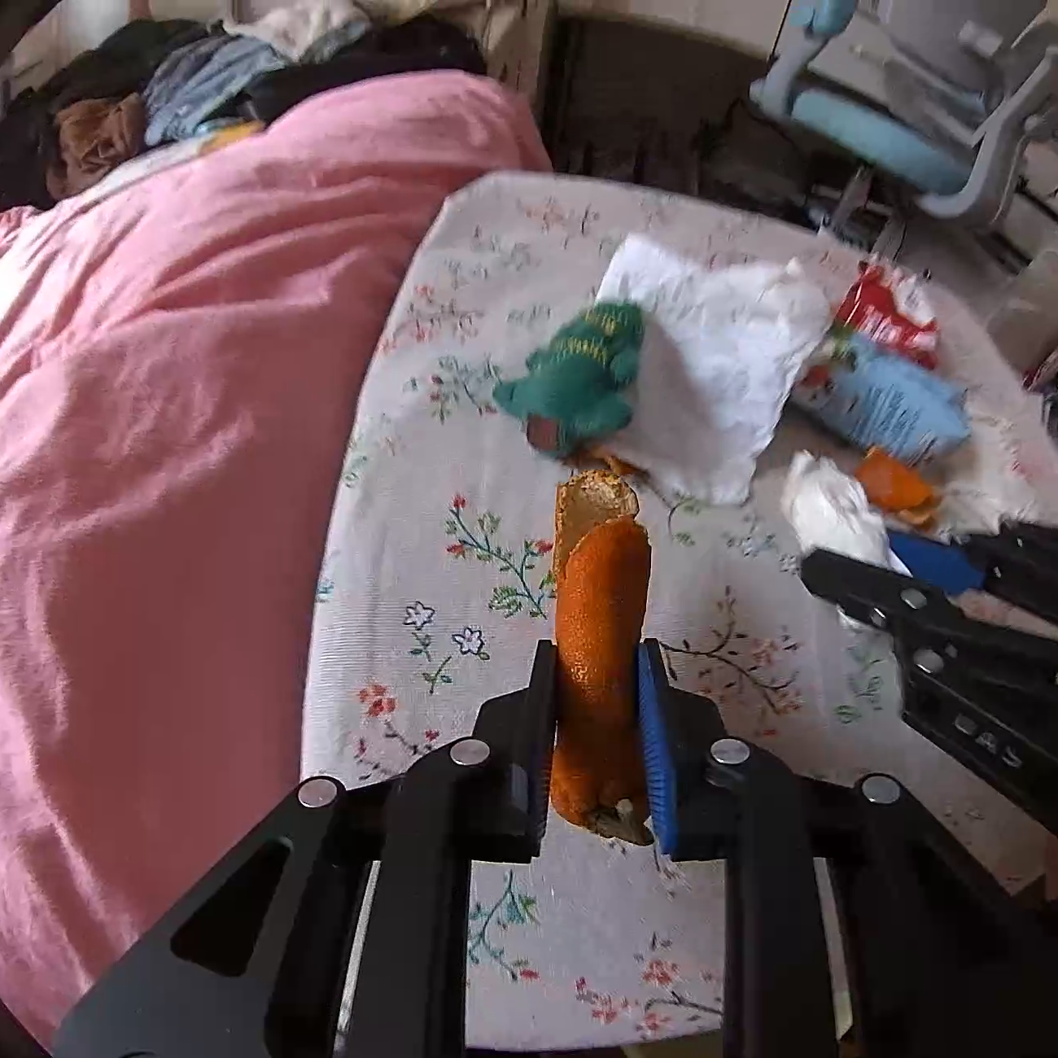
[request] Camera's view: is rightward or leftward the way to push the white tissue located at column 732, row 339 so it ends up touching the green plush toy?
[reply] Leftward.
[request] Which way, right or left, should the white tissue be pushed, as seen from the camera, to bring it to the middle of the picture?
[reply] Left.
